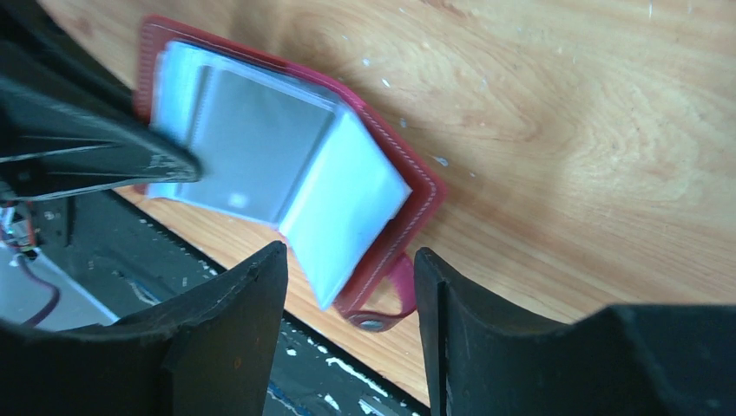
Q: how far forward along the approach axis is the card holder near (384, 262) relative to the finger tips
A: about 0.3 in
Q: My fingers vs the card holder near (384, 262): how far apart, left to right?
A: 0.6 in to the right
